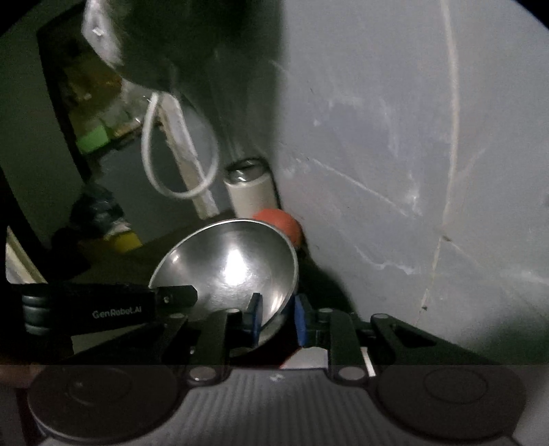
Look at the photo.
Question: How far into the scene is the metal lid @ (244, 171), counting from the camera?
1. 0.339 metres
2. 0.156 metres
Answer: 1

Question: What would the metal lid @ (244, 171) measure tip to tip?
1. 0.060 metres
2. 0.033 metres
Answer: 1

Question: What's the range from the camera to the white hose @ (151, 110)?
1. 0.299 metres
2. 0.208 metres
3. 0.430 metres
Answer: 3

